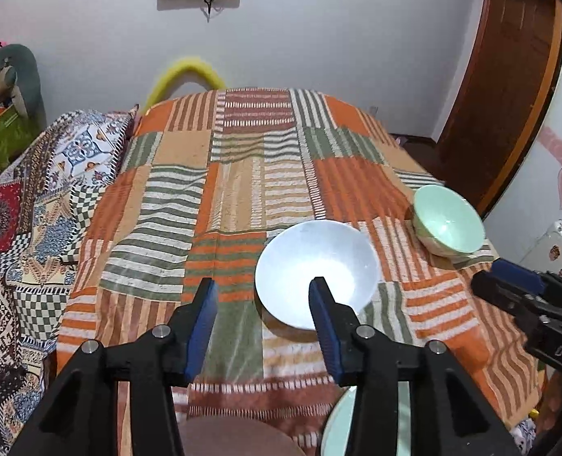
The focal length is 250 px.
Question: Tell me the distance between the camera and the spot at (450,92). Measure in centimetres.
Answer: ~161.5 centimetres

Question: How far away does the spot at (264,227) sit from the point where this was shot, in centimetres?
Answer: ~38.1 centimetres

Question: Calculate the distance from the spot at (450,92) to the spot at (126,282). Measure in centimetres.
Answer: ~254.3 centimetres

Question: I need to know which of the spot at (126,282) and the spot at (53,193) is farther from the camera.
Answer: The spot at (53,193)

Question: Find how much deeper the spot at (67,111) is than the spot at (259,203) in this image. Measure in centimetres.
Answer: ~49.3 centimetres

